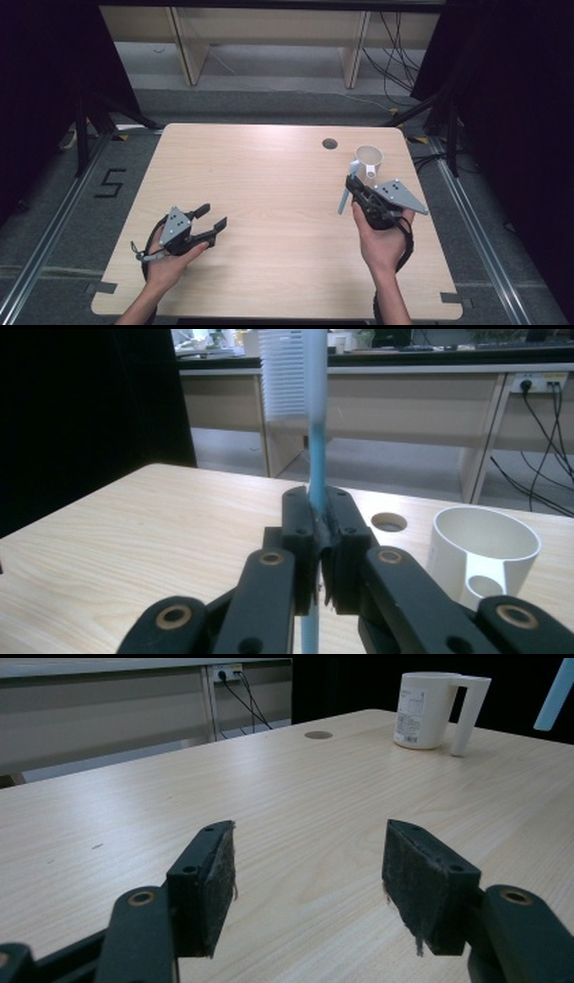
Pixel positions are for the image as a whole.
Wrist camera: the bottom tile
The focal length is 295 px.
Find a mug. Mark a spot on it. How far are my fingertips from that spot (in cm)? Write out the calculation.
Where the fingertips would meet: at (311, 840), depth ≈ 11.4 cm
Mug: at (424, 710), depth ≈ 39.3 cm
Ahead = object depth − fingertip depth = 39.3 − 11.4 = 27.9 cm
Right of the fingertips ≈ 17.5 cm
Down from the fingertips ≈ -15.6 cm
Total distance = √(ahead² + right² + down²) = √(27.9² + 17.5² + (-15.6)²) = 36.4 cm
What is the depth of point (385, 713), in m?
0.630
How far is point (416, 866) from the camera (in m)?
0.082
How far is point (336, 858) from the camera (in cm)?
22.1
